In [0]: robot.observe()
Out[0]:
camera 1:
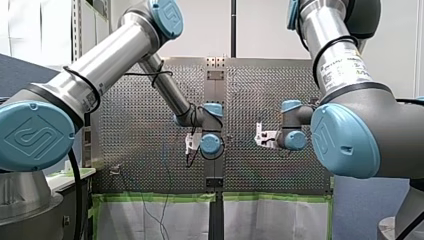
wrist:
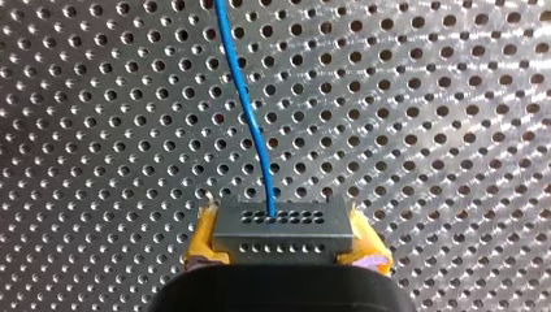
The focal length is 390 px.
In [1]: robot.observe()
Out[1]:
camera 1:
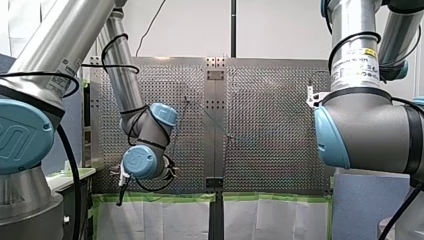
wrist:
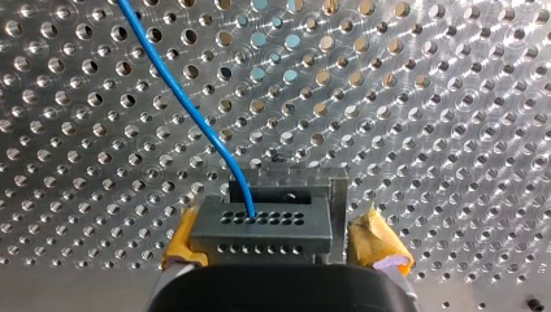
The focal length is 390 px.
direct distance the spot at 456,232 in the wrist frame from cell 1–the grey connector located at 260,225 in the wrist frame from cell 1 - 0.23 metres
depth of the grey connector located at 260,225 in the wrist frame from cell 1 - 0.12 metres
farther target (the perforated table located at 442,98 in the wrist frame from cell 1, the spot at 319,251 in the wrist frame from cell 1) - The perforated table located at 442,98 in the wrist frame from cell 1
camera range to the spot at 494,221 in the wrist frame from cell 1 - 0.29 metres
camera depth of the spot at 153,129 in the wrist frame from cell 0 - 0.30 metres
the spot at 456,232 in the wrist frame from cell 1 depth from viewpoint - 0.29 metres
